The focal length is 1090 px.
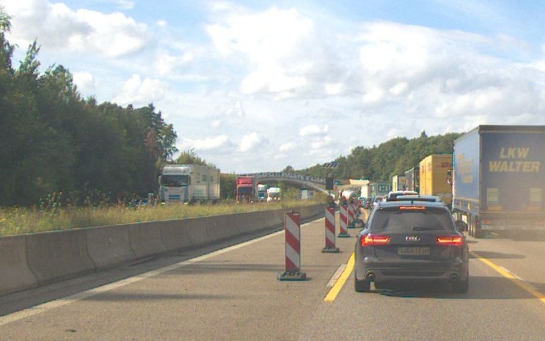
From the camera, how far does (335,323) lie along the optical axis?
13233 mm

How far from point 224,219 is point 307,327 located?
26769mm

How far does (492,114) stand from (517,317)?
26229 mm

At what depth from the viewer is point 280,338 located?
11.8 metres

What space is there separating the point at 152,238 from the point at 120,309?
13.0m

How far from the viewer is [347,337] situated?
468 inches

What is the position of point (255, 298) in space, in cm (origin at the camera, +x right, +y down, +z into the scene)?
(-25, 182, 1632)

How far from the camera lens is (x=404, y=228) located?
16.5 meters

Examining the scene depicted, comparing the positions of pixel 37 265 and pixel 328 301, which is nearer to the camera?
pixel 328 301

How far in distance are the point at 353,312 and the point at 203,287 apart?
435 cm

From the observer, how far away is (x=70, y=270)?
67.6 ft

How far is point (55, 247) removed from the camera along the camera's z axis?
20.1m

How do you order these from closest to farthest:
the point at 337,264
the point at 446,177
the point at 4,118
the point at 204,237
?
the point at 337,264
the point at 204,237
the point at 446,177
the point at 4,118

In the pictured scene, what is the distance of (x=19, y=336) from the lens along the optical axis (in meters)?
12.2

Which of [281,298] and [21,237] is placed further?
[21,237]

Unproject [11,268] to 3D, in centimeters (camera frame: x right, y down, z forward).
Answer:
(-406, 147, 1768)

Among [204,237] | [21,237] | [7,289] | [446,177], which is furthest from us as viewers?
[446,177]

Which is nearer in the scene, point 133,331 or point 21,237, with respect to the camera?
point 133,331

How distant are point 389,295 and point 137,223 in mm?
11311

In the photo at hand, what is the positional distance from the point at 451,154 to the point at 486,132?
27.1 metres

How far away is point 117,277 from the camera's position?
67.2ft

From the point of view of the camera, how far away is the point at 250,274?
70.2 feet

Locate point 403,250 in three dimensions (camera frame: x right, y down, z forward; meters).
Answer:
(2.02, 1.18, 16.64)
